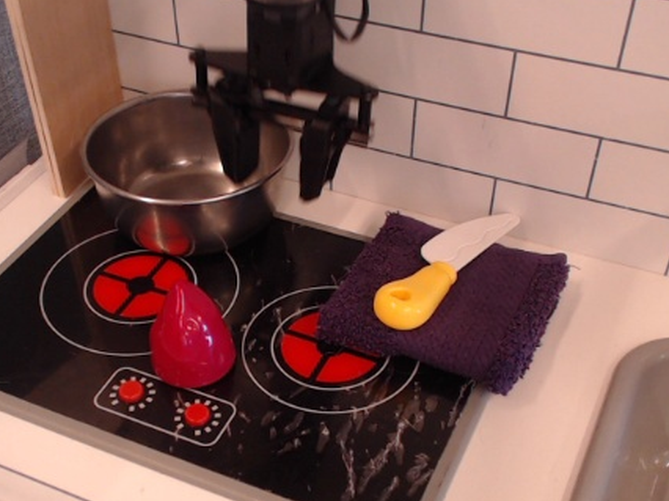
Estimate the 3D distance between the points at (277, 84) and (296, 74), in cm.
1.1
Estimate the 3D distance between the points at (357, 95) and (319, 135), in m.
0.03
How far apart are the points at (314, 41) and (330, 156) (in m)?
0.06
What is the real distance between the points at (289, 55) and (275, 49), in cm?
0.8
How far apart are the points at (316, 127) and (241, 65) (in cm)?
5.2
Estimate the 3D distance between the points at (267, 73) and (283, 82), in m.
0.009
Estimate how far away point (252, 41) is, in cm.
46.5
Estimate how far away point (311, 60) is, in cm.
47.8
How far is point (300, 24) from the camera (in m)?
0.45
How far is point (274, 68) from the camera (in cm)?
47.0
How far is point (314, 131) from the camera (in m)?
0.48
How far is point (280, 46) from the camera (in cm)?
46.0
